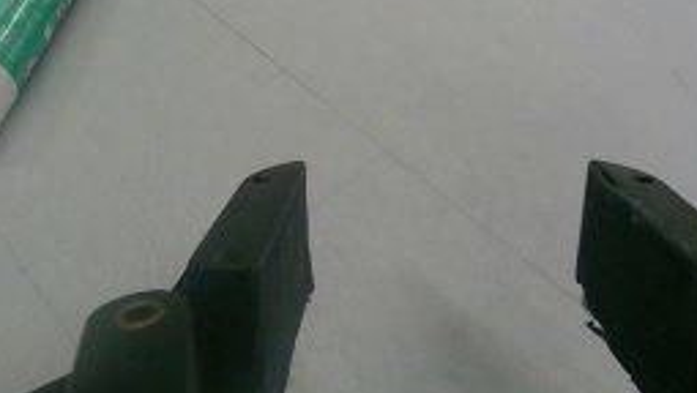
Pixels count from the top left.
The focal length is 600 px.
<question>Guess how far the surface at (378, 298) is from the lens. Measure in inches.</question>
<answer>5.8</answer>
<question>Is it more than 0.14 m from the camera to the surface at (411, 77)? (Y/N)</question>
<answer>Y</answer>
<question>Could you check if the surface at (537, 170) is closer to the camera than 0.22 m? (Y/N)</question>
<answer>Y</answer>
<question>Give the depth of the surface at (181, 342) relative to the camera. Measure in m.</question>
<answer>0.065</answer>
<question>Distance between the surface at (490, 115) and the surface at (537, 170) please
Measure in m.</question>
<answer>0.023</answer>
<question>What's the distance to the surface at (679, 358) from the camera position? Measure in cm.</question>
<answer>7.1</answer>
